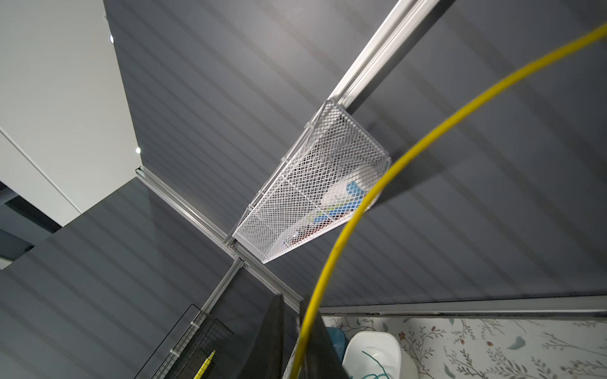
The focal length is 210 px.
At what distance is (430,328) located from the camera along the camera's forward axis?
0.461 meters

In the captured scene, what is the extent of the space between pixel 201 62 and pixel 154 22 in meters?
0.108

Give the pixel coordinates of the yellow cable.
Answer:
(361,210)

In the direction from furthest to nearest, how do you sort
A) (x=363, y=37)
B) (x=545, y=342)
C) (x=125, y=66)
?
(x=125, y=66) → (x=545, y=342) → (x=363, y=37)

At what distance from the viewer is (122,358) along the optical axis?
2.194 feet

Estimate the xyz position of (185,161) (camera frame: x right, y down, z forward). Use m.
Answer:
(-0.344, -0.071, 0.687)

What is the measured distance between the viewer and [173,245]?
86.0 centimetres

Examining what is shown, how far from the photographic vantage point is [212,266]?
0.891 m

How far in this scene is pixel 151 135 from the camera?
0.687 meters

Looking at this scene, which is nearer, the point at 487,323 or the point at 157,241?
the point at 487,323

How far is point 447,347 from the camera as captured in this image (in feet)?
1.351

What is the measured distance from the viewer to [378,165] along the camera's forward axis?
0.276 m

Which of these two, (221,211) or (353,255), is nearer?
(353,255)

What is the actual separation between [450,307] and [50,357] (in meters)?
1.069

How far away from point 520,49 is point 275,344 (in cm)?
31.4

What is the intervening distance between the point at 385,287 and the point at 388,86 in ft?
1.666

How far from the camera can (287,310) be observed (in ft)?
3.116

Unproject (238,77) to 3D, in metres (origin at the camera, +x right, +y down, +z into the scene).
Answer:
(-0.096, -0.179, 0.380)
